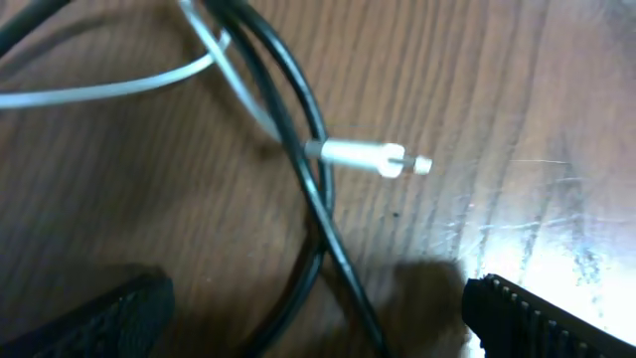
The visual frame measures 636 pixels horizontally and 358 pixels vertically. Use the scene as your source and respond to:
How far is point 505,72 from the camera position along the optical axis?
0.377 feet

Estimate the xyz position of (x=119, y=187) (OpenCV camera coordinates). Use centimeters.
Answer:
(-6.5, 0.3, 10.5)

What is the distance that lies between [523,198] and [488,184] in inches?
0.49

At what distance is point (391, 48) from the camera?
11.5cm

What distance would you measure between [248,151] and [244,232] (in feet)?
0.087

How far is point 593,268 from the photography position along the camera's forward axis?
10.4 cm

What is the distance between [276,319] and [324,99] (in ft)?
0.238

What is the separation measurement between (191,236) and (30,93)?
73mm

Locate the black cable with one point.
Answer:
(312, 110)

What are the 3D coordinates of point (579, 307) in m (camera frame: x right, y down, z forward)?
(0.083, 0.041, 0.102)

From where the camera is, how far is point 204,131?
0.109 meters

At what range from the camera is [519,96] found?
11.4cm

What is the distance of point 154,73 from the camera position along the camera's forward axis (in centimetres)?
11.2

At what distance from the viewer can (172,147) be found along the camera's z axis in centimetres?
10.7

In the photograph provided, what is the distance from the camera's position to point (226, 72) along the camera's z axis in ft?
0.358
